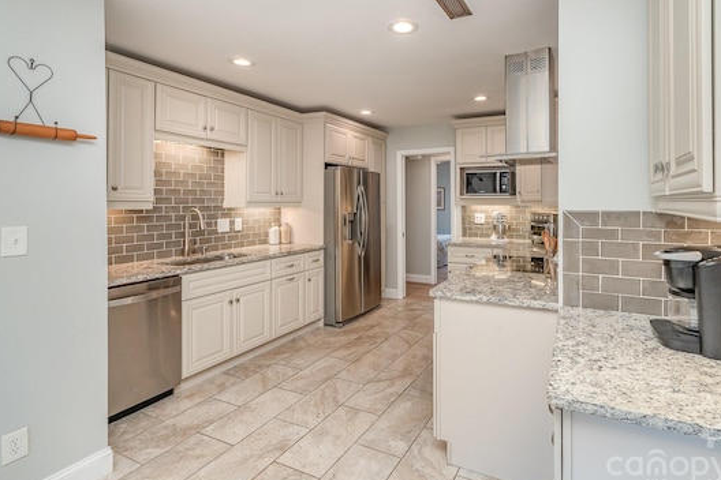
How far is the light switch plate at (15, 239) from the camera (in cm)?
164.5
